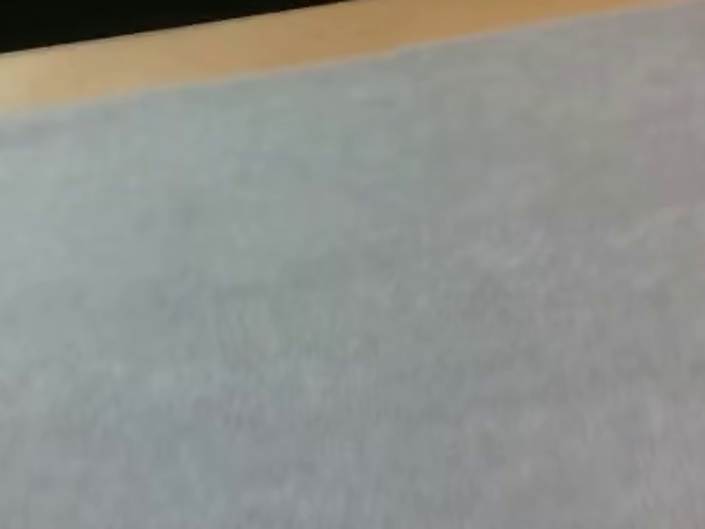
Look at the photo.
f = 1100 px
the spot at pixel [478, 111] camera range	0.597 m
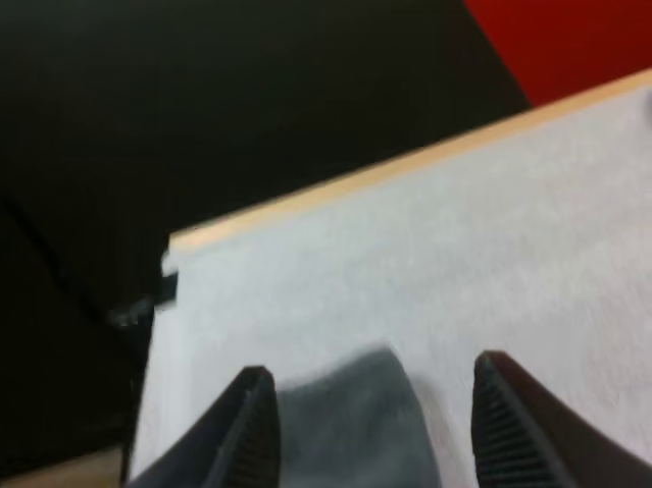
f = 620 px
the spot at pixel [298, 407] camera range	0.554 m
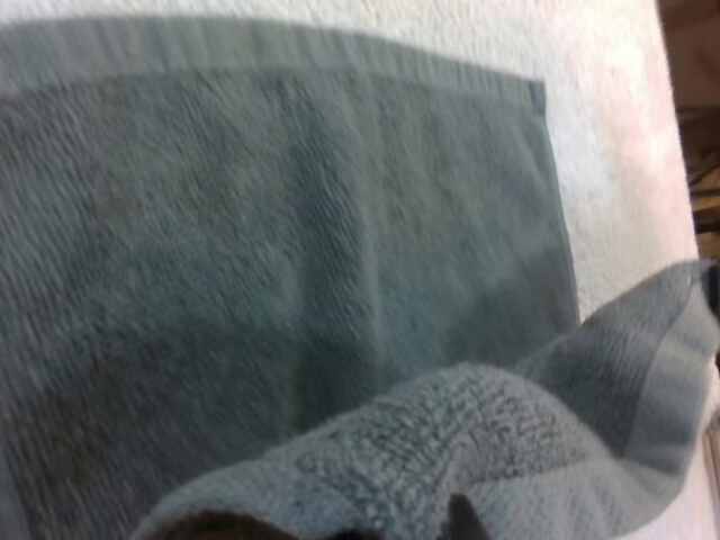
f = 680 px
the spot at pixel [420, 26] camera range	0.235 m
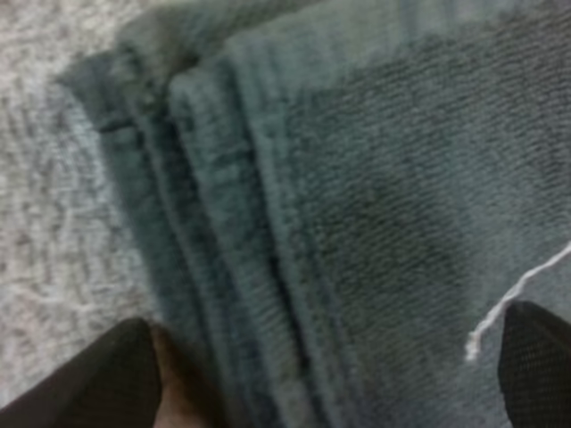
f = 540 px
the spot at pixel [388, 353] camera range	0.117 m
